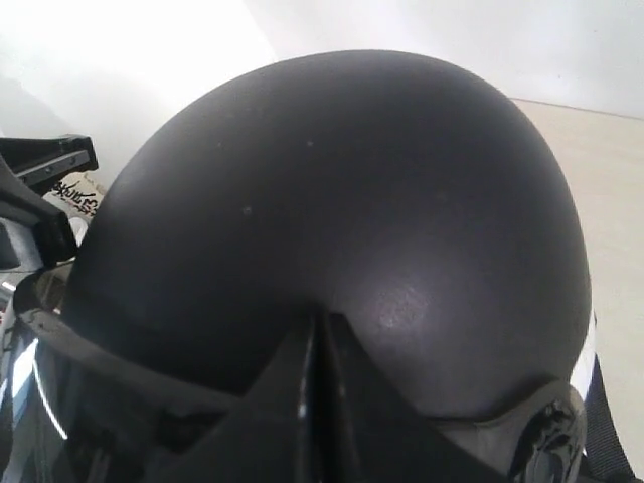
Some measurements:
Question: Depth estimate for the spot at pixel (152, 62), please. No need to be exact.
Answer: 80 cm

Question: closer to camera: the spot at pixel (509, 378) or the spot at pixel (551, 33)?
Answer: the spot at pixel (509, 378)

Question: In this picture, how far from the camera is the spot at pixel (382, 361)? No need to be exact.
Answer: 12 cm

